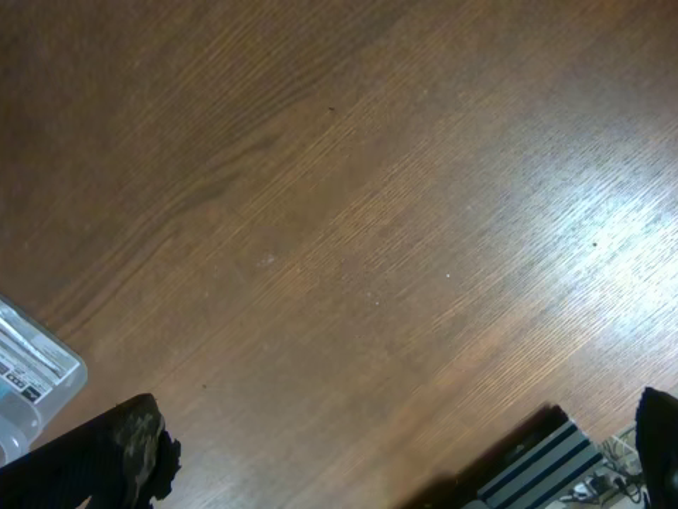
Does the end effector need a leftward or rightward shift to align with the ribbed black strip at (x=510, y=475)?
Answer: right
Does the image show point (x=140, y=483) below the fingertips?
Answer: yes
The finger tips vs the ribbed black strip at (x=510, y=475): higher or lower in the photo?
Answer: higher
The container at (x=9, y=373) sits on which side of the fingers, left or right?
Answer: left
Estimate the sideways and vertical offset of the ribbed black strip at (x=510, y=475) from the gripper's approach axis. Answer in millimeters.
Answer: 109 to the right and 268 down
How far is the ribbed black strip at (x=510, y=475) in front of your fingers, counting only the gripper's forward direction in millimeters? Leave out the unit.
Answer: 208
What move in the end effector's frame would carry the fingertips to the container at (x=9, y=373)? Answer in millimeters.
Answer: 240 to the left, 120 down and 158 forward
